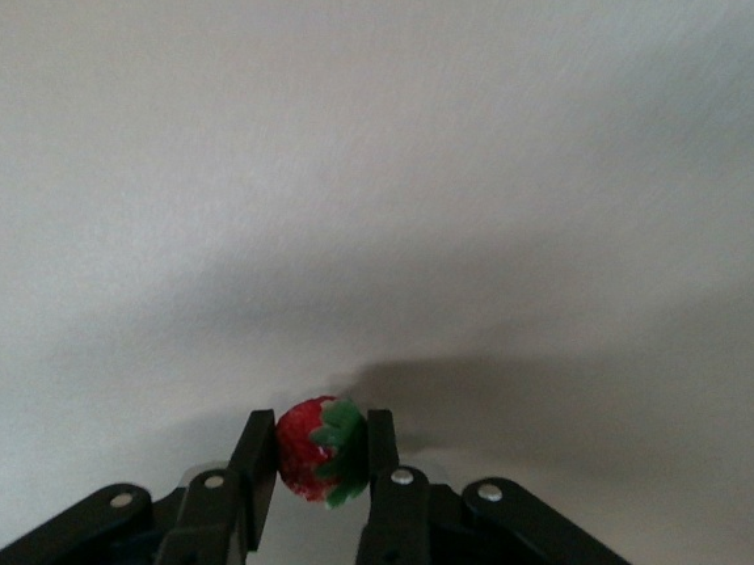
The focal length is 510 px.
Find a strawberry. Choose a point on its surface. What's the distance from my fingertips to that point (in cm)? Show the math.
Where the fingertips would meet: at (321, 437), depth ≈ 16.4 cm
Strawberry: at (320, 434), depth ≈ 14.6 cm
Forward = object depth - fingertip depth = 14.6 - 16.4 = -1.8 cm
Right of the fingertips ≈ 0.1 cm
Down from the fingertips ≈ -0.7 cm
Distance = √(forward² + right² + down²) = √((-1.8)² + 0.1² + (-0.7)²) = 1.9 cm
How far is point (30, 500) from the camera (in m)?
0.245
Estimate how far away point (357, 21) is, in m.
0.158
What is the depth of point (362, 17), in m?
0.157
